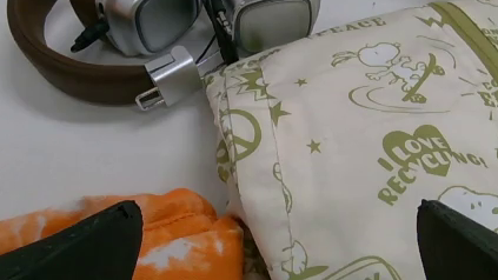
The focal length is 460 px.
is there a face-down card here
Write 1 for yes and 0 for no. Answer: 0
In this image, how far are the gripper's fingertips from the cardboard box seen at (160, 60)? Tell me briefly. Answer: I don't see a cardboard box.
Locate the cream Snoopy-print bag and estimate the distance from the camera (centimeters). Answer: (433, 178), 20.7 centimetres
